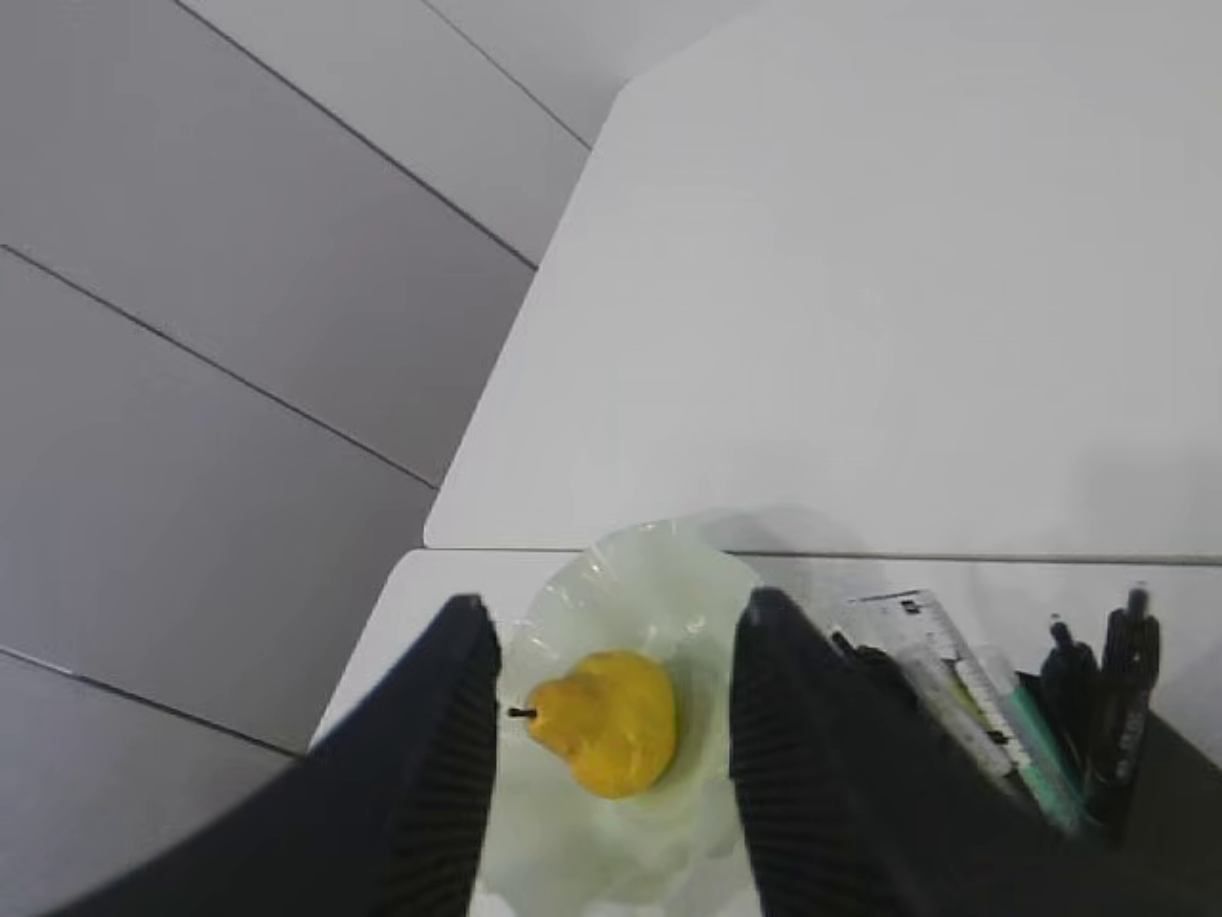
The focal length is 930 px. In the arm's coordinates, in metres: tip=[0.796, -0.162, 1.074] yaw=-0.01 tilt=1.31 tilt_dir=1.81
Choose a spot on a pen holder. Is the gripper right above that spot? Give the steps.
Pen holder: pixel (1117, 763)
Spot straight below the gripper: below the image
Error right in the image ~ 0.008 m
Error up in the image ~ 0.041 m
Image right, in the arm's axes = (cos(yaw), sin(yaw)) = (cos(-0.01), sin(-0.01)) = (1.000, -0.010)
Image up, in the arm's axes = (-sin(yaw), cos(yaw)) = (0.010, 1.000)
Move = error right * image right + error up * image up = 0.008 * (1.000, -0.010) + 0.041 * (0.010, 1.000) = (0.008, 0.041) m
New position = tip + move = (0.796, -0.162) + (0.008, 0.041) = (0.804, -0.121) m
Length of the move = sqrt(0.008**2 + 0.041**2) = 0.042 m
Lined up (within 0.02 m)? 0.042 >= 0.02, so no
